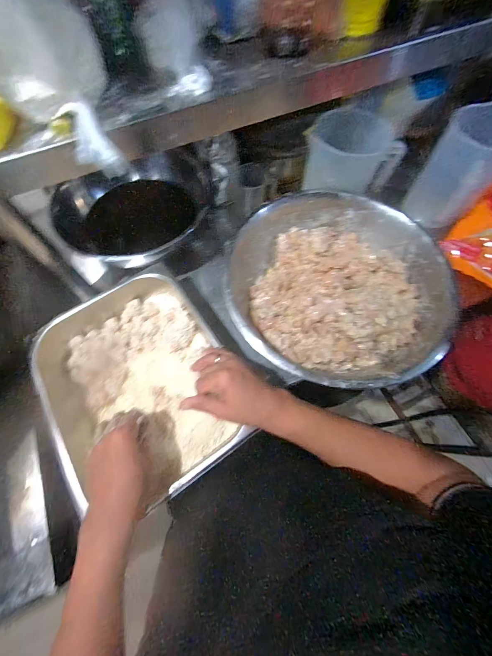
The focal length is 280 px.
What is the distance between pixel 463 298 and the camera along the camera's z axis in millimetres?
621

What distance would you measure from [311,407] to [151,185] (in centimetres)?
56.4

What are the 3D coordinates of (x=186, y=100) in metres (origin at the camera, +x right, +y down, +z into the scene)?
(-0.076, -0.291, 0.330)

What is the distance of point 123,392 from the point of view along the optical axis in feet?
1.59

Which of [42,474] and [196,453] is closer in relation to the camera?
[196,453]

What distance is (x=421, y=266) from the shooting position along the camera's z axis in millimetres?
495

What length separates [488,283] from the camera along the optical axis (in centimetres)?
55.0

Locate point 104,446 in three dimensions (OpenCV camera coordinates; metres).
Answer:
(-0.164, 0.134, 0.330)

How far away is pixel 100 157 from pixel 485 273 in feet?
2.18

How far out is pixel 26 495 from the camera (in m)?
0.48

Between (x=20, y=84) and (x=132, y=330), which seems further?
(x=132, y=330)

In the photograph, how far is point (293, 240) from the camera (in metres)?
0.54

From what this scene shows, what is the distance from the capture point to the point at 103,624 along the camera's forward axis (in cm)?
27.2

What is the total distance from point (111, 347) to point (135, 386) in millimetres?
79

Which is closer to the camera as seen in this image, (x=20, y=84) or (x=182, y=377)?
(x=20, y=84)

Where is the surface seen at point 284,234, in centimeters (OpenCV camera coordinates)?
(7.4, -18.5, 54.3)

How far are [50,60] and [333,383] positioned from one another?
1.629 ft

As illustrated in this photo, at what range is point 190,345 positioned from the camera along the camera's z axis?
0.48 m

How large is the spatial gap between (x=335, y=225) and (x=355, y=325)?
21.8 cm

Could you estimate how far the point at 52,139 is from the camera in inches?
12.16

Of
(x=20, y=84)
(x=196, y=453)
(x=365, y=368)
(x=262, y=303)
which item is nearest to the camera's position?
(x=20, y=84)

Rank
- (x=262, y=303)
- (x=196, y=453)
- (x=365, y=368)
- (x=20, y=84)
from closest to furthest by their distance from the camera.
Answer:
(x=20, y=84), (x=196, y=453), (x=365, y=368), (x=262, y=303)

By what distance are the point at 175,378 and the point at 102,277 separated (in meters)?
0.29
